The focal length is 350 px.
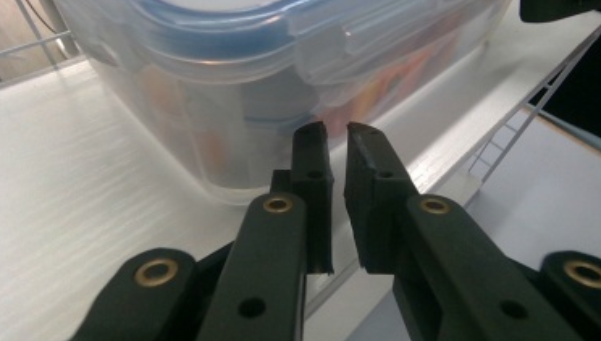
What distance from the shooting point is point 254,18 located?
0.237 ft

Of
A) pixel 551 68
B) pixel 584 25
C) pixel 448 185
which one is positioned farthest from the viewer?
pixel 448 185

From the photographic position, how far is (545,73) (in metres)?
0.174

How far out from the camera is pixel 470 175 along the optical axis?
37.2 cm

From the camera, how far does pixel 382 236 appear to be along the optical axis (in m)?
0.080

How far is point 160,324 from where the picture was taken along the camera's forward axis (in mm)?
47

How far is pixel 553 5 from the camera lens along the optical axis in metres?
0.151

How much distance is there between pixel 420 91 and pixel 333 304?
18.8 cm

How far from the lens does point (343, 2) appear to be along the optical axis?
3.34 inches

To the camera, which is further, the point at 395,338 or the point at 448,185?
the point at 448,185

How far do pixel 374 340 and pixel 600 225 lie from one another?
0.282 metres

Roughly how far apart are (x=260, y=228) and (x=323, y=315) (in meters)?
0.236

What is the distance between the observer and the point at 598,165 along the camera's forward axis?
16.23 inches

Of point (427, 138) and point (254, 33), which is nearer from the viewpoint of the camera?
point (254, 33)

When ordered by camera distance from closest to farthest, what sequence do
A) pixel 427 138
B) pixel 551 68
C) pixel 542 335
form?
pixel 542 335
pixel 427 138
pixel 551 68

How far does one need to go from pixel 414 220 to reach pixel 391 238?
0.57 inches

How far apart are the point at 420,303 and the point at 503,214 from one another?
13.88 inches

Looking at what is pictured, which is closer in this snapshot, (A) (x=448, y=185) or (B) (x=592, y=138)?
(A) (x=448, y=185)

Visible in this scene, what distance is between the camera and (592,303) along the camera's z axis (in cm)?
4.9

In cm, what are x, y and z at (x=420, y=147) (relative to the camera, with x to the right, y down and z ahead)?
(4.9, -0.9, 14.0)

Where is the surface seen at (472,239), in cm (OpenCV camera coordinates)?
(3.0, 1.2, 6.0)

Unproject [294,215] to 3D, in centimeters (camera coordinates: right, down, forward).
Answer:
(-0.1, 0.9, 6.9)
